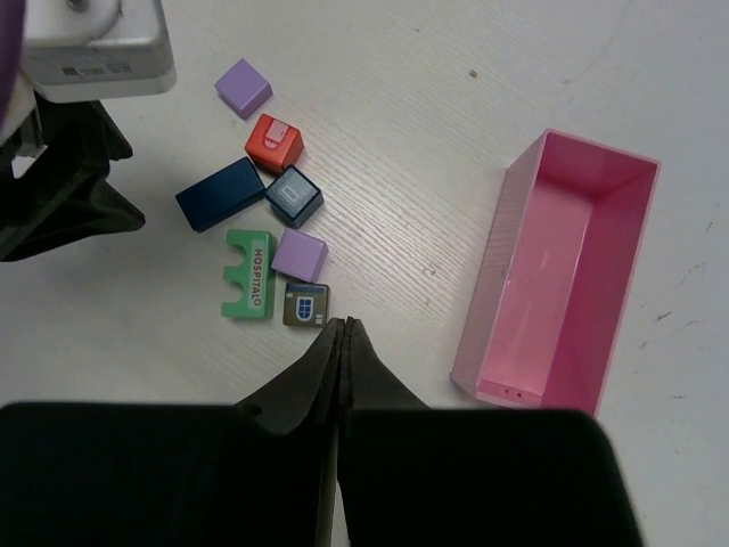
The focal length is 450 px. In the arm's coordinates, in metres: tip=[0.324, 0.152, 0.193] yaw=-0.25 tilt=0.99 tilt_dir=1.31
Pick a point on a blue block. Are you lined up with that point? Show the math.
Blue block: at (234, 188)
Going straight down, the gripper lands at: (353, 326)
Offset right in the image: about -0.086 m
Offset up in the image: about 0.098 m
Image right, in the arm's axes = (cos(yaw), sin(yaw)) = (cos(-0.25), sin(-0.25)) = (0.969, -0.247)
Image up, in the arm's axes = (-sin(yaw), cos(yaw)) = (0.247, 0.969)
Move = offset right * image right + offset up * image up = -0.086 * (0.969, -0.247) + 0.098 * (0.247, 0.969) = (-0.059, 0.116) m
New position = tip + move = (0.324, 0.152) + (-0.059, 0.116) = (0.265, 0.268) m
Distance to move = sqrt((-0.059)^2 + 0.116^2) = 0.130 m
Lined up (within 0.02 m)? 0.130 >= 0.02, so no
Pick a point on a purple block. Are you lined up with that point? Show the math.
Purple block: at (244, 90)
Going straight down, the gripper lands at: (353, 326)
Offset right in the image: about -0.081 m
Offset up in the image: about 0.171 m
Image right, in the arm's axes = (cos(yaw), sin(yaw)) = (cos(-0.25), sin(-0.25)) = (0.969, -0.247)
Image up, in the arm's axes = (-sin(yaw), cos(yaw)) = (0.247, 0.969)
Move = offset right * image right + offset up * image up = -0.081 * (0.969, -0.247) + 0.171 * (0.247, 0.969) = (-0.036, 0.186) m
New position = tip + move = (0.324, 0.152) + (-0.036, 0.186) = (0.288, 0.338) m
Distance to move = sqrt((-0.036)^2 + 0.186^2) = 0.189 m
Lined up (within 0.02 m)? 0.189 >= 0.02, so no
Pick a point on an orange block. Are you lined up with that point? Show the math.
Orange block: at (275, 145)
Going straight down, the gripper lands at: (353, 326)
Offset right in the image: about -0.054 m
Offset up in the image: about 0.124 m
Image right, in the arm's axes = (cos(yaw), sin(yaw)) = (cos(-0.25), sin(-0.25)) = (0.969, -0.247)
Image up, in the arm's axes = (-sin(yaw), cos(yaw)) = (0.247, 0.969)
Move = offset right * image right + offset up * image up = -0.054 * (0.969, -0.247) + 0.124 * (0.247, 0.969) = (-0.022, 0.133) m
New position = tip + move = (0.324, 0.152) + (-0.022, 0.133) = (0.302, 0.285) m
Distance to move = sqrt((-0.022)^2 + 0.133^2) = 0.135 m
Lined up (within 0.02 m)? 0.135 >= 0.02, so no
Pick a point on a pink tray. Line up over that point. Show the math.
Pink tray: at (553, 284)
Going straight down, the gripper lands at: (353, 326)
Offset right in the image: about 0.149 m
Offset up in the image: about 0.032 m
Image right, in the arm's axes = (cos(yaw), sin(yaw)) = (cos(-0.25), sin(-0.25)) = (0.969, -0.247)
Image up, in the arm's axes = (-sin(yaw), cos(yaw)) = (0.247, 0.969)
Move = offset right * image right + offset up * image up = 0.149 * (0.969, -0.247) + 0.032 * (0.247, 0.969) = (0.152, -0.006) m
New position = tip + move = (0.324, 0.152) + (0.152, -0.006) = (0.476, 0.146) m
Distance to move = sqrt(0.152^2 + (-0.006)^2) = 0.152 m
Lined up already (within 0.02 m)? 0.152 >= 0.02, so no
